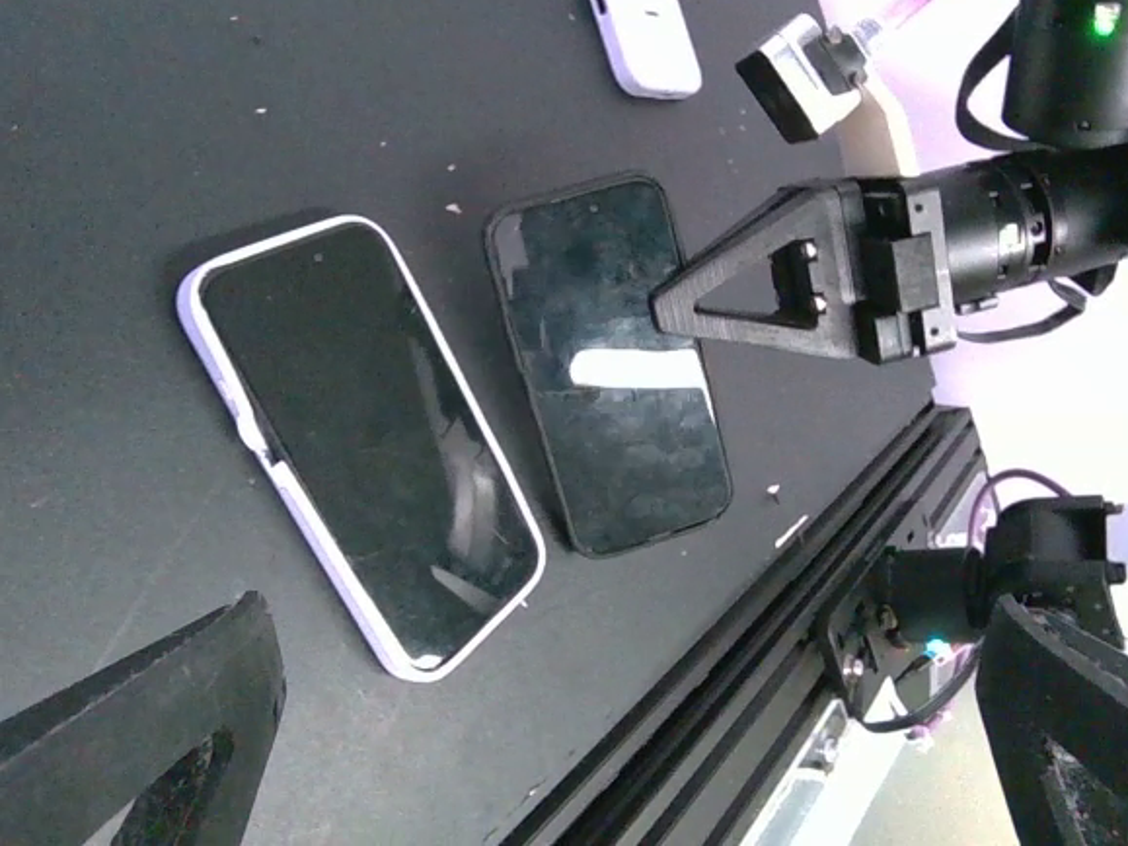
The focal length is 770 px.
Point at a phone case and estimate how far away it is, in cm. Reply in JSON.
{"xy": [197, 324], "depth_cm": 21.7}
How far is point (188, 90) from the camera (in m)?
0.24
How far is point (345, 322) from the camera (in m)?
0.25
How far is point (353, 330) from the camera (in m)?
0.26
